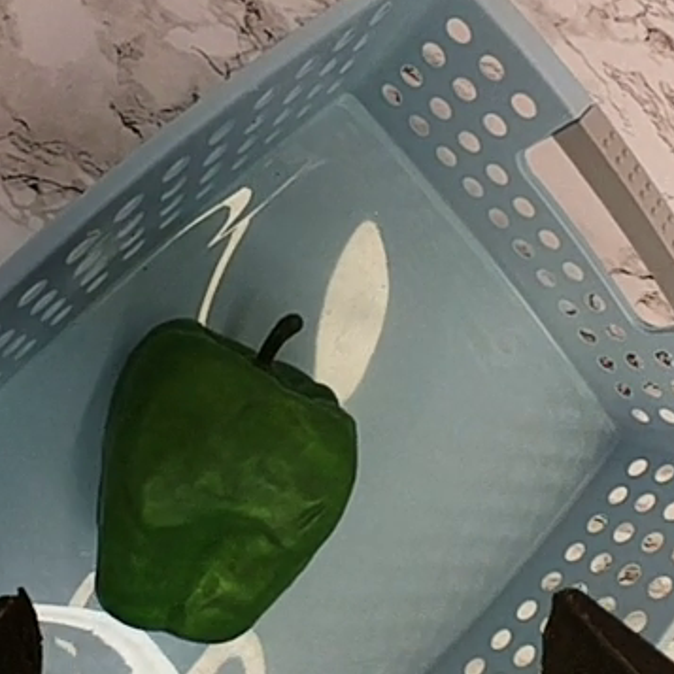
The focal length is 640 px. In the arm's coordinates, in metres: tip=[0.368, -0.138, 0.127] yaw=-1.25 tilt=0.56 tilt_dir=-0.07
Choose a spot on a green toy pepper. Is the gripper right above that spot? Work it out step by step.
Green toy pepper: pixel (227, 480)
Going straight down, the gripper lands at: (234, 540)
Offset right in the image ≈ -0.002 m
Offset up in the image ≈ 0.016 m
Image right, in the arm's axes = (cos(yaw), sin(yaw)) = (cos(-1.25), sin(-1.25)) = (0.315, -0.949)
Image up, in the arm's axes = (-sin(yaw), cos(yaw)) = (0.949, 0.315)
Move = offset right · image right + offset up · image up = -0.002 · (0.315, -0.949) + 0.016 · (0.949, 0.315) = (0.015, 0.007) m
Goal = tip + move = (0.368, -0.138) + (0.015, 0.007) = (0.383, -0.131) m
Distance to move = √(0.015² + 0.007²) = 0.017 m
Lined up (within 0.02 m)? 0.017 < 0.02, so yes
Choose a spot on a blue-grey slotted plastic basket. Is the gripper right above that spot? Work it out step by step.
Blue-grey slotted plastic basket: pixel (556, 442)
Going straight down, the gripper lands at: (234, 540)
Offset right in the image ≈ 0.142 m
Offset up in the image ≈ 0.008 m
Image right, in the arm's axes = (cos(yaw), sin(yaw)) = (cos(-1.25), sin(-1.25)) = (0.315, -0.949)
Image up, in the arm's axes = (-sin(yaw), cos(yaw)) = (0.949, 0.315)
Move = offset right · image right + offset up · image up = 0.142 · (0.315, -0.949) + 0.008 · (0.949, 0.315) = (0.052, -0.132) m
Goal = tip + move = (0.368, -0.138) + (0.052, -0.132) = (0.420, -0.270) m
Distance to move = √(0.052² + (-0.132)²) = 0.142 m
Lined up (within 0.02 m)? 0.142 ≥ 0.02, so no
